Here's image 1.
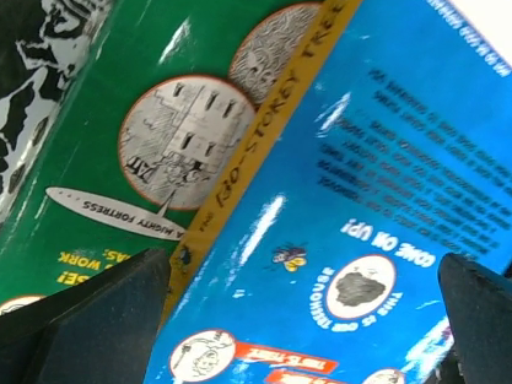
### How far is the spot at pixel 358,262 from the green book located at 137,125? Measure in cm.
8.7 cm.

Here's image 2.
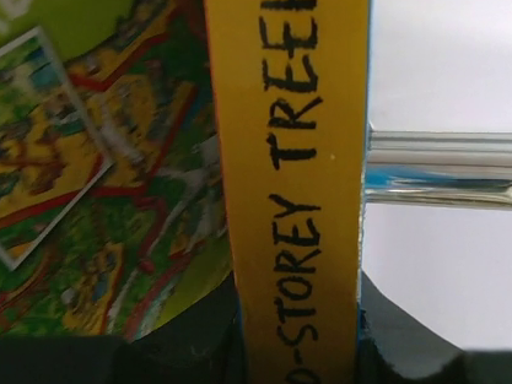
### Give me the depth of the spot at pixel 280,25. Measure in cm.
6.5 cm.

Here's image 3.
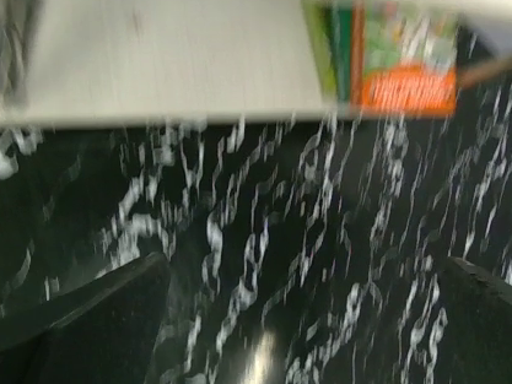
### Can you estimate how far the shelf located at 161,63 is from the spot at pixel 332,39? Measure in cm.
18.4 cm.

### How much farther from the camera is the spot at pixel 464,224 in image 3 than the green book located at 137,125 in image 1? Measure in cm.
59.6 cm.

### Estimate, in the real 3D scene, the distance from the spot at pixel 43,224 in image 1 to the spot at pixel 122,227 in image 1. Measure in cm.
2.2 cm.

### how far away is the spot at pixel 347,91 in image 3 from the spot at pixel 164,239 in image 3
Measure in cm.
25.3 cm.

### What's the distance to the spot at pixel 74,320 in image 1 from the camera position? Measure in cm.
9.4 cm.

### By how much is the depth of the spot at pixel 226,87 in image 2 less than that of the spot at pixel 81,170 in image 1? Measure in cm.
7.4 cm.

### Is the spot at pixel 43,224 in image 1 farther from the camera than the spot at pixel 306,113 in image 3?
No.

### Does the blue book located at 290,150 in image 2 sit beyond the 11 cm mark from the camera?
No.

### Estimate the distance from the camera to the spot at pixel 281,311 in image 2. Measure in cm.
8.4 cm.

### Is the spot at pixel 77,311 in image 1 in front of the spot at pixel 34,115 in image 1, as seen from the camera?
Yes.

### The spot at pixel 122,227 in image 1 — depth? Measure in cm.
15.5 cm.

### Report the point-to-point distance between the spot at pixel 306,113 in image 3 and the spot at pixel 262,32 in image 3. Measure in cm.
9.9 cm.

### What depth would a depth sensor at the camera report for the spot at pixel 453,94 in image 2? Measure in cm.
67.0 cm.

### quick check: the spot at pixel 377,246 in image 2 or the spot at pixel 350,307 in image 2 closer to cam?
The spot at pixel 350,307 in image 2.

